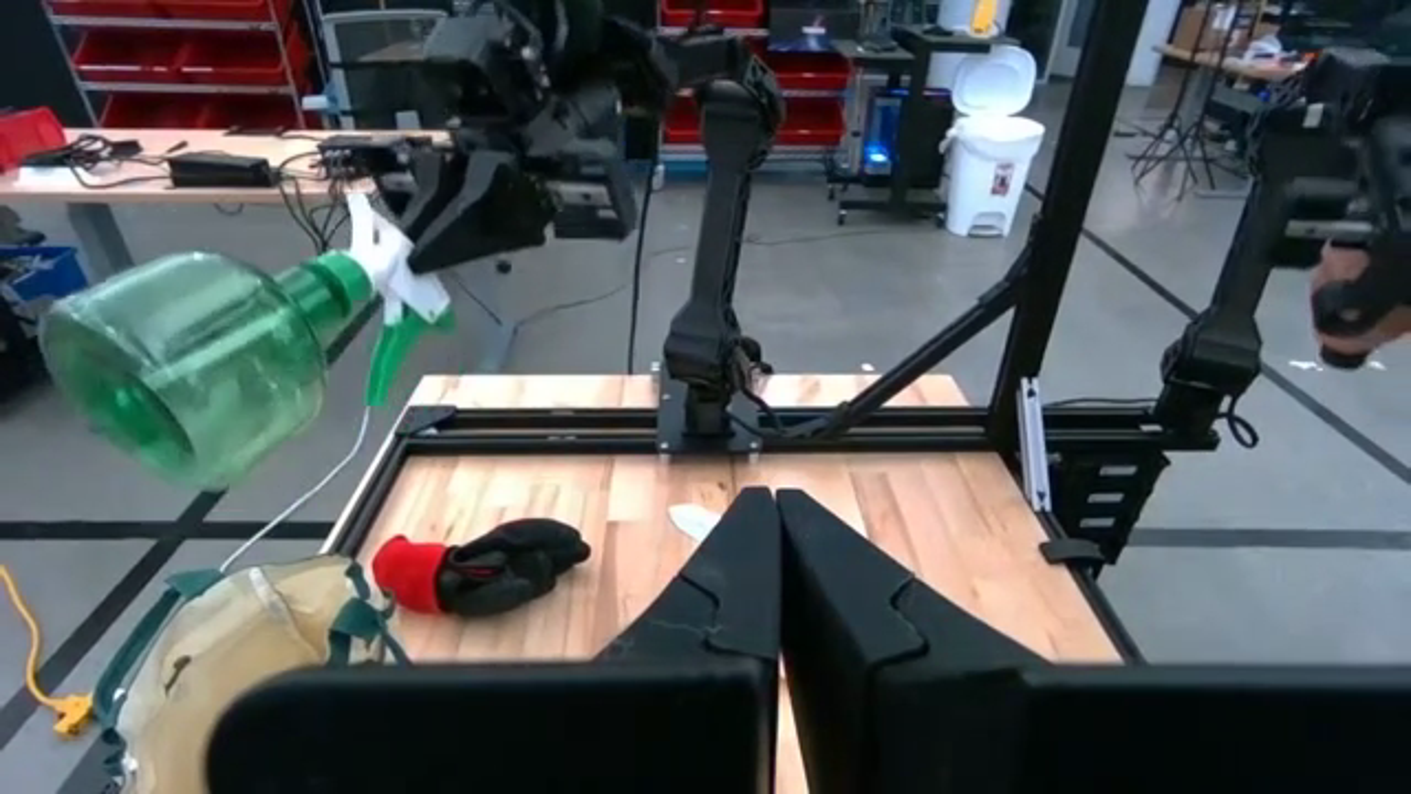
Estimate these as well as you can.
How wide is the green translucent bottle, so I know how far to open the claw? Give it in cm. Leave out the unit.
10.7
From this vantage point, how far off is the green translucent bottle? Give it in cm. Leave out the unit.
25.4
